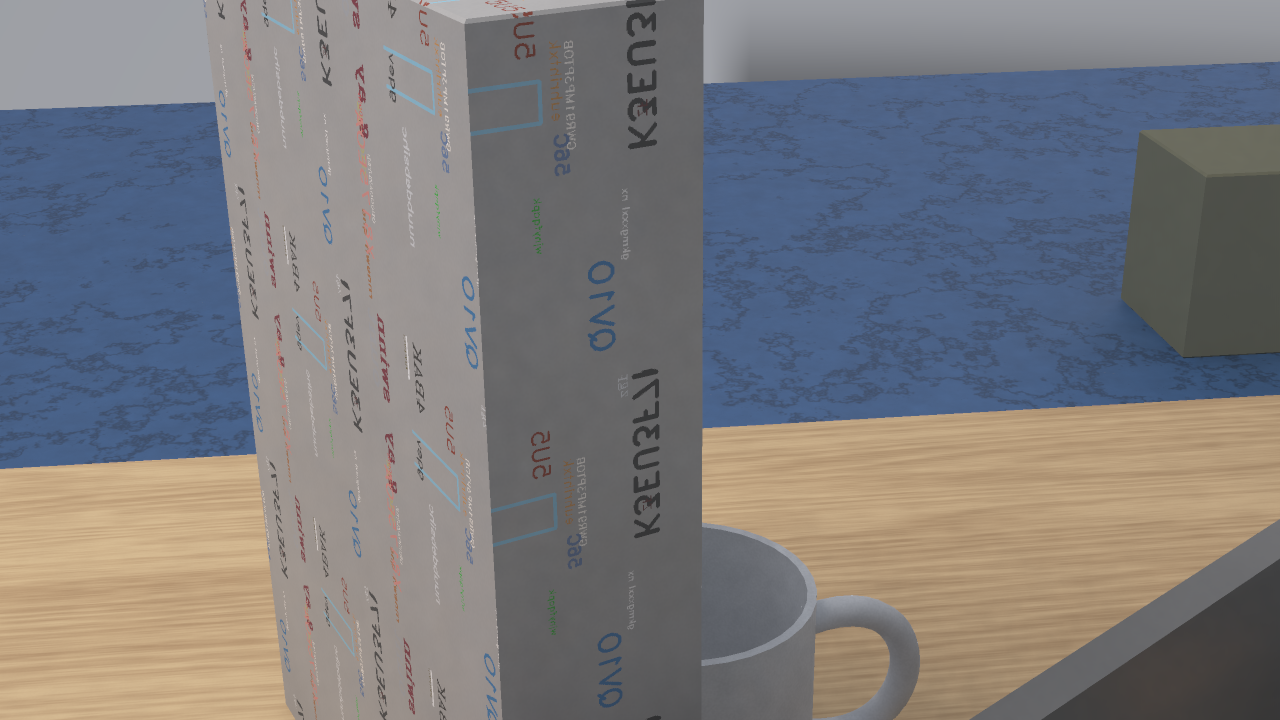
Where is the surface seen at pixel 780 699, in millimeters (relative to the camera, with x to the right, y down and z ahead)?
(42, 102, 491)

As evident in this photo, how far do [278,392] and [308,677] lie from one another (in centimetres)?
10.6

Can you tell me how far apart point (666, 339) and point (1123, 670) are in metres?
0.14

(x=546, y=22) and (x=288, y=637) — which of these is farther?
(x=288, y=637)

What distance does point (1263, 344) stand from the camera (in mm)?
2863

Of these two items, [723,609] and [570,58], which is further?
[723,609]

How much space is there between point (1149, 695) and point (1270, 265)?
2.59m

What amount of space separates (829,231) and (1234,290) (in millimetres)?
945

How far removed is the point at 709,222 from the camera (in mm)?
3577

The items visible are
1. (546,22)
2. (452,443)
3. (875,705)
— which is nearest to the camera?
(546,22)

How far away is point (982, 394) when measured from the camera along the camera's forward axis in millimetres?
2732

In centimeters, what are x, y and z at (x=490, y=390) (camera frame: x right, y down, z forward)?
(-3.2, 0.7, 34.8)

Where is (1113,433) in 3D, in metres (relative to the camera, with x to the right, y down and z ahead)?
(0.229, 0.036, 0.789)

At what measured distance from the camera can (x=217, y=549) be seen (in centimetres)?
69.7

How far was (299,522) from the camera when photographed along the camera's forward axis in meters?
0.52

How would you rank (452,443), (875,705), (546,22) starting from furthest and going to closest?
(875,705)
(452,443)
(546,22)

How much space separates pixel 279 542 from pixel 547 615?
0.650ft

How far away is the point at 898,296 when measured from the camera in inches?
124.11

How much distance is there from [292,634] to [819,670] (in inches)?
7.63

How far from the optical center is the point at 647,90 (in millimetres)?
341

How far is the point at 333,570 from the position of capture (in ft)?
1.61

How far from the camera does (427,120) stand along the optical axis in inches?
13.57
